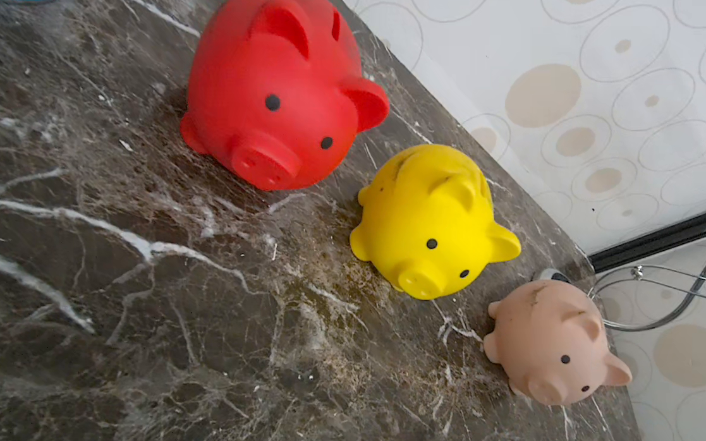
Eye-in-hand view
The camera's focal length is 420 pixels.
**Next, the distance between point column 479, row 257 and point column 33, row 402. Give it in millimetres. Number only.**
260

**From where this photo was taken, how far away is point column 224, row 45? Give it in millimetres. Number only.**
223

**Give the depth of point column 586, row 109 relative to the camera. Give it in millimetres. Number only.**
648

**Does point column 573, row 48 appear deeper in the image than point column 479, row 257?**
yes

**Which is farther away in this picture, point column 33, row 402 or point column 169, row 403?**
point column 169, row 403

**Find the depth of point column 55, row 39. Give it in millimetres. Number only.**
239

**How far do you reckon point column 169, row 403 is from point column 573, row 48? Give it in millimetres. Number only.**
616

